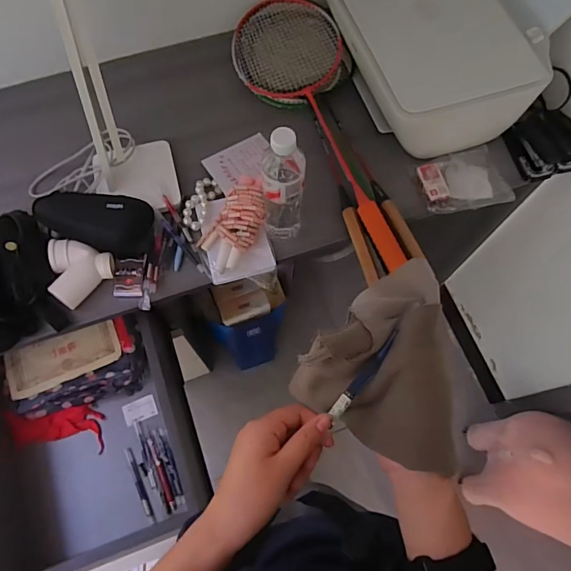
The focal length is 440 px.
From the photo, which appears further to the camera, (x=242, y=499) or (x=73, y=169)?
(x=73, y=169)

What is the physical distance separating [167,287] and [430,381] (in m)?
0.489

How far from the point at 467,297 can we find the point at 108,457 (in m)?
1.081

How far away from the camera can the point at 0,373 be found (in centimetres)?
80.2

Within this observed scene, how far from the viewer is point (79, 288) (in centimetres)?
69.1

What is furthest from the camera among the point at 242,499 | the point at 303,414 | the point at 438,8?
the point at 438,8

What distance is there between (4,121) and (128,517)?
0.815 meters

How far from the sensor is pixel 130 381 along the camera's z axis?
85.2cm

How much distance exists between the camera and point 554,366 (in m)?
1.114

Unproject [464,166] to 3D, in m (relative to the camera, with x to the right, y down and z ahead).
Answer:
(0.321, -0.215, 0.804)

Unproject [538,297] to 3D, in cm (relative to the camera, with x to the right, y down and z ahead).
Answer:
(62.5, 2.9, 110.5)

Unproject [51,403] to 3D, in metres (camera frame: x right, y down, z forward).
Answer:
(-0.428, 0.215, 0.806)

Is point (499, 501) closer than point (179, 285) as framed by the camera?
No

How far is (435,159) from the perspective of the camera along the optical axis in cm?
81.1

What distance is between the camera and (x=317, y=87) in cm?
82.5

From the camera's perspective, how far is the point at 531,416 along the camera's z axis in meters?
1.091

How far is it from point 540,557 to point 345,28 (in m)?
1.503

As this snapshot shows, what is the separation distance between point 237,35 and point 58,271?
56.9cm

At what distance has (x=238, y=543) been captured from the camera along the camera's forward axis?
310 millimetres

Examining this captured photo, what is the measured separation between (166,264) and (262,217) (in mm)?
178

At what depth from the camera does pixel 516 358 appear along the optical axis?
1.248m

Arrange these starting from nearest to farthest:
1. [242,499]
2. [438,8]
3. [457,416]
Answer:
[242,499] → [438,8] → [457,416]

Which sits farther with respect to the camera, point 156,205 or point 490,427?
point 490,427
